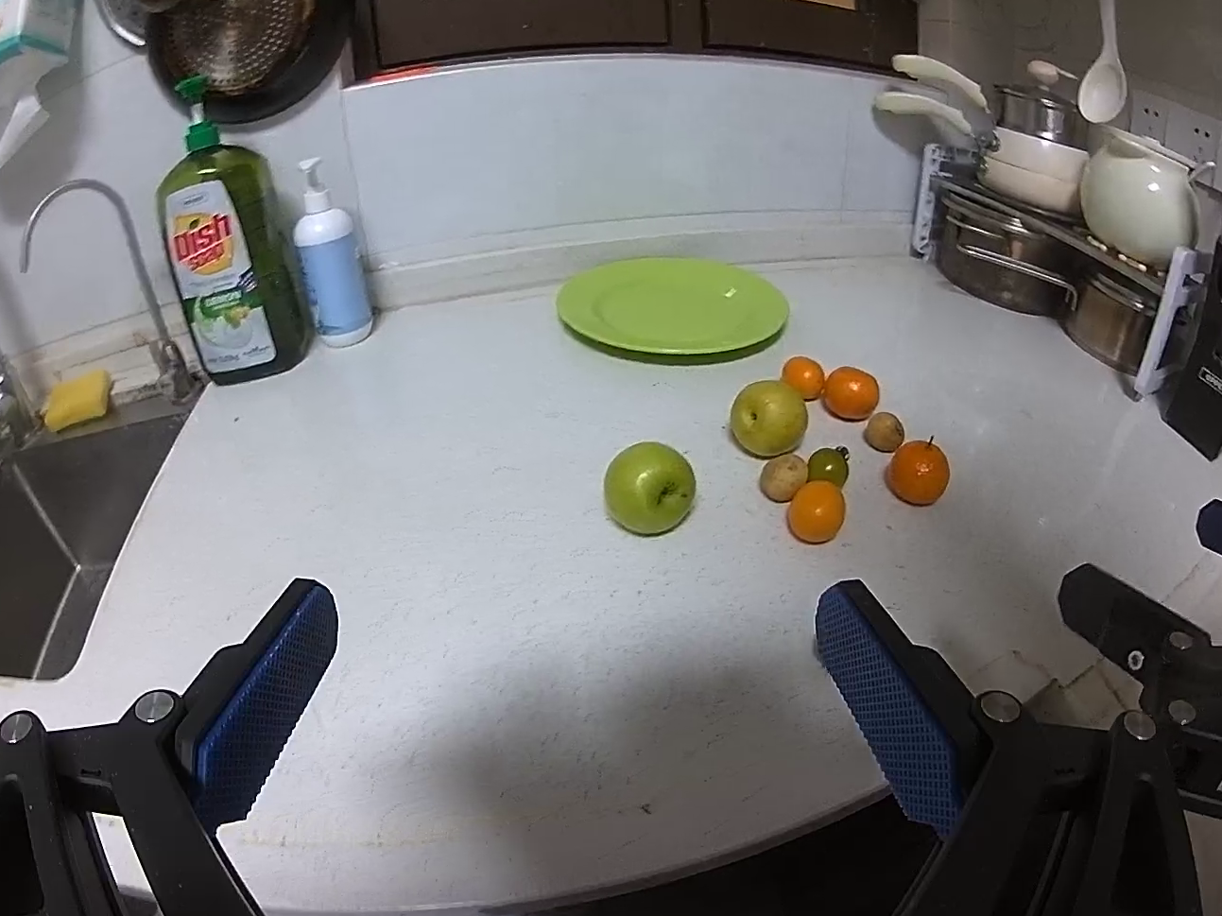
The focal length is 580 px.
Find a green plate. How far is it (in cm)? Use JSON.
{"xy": [672, 307], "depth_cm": 56.7}
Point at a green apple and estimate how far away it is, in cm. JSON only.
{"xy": [650, 487], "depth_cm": 29.9}
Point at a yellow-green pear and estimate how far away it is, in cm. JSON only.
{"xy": [767, 417], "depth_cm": 34.8}
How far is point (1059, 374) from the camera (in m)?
0.443
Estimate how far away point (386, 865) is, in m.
0.170
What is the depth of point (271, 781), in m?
0.196
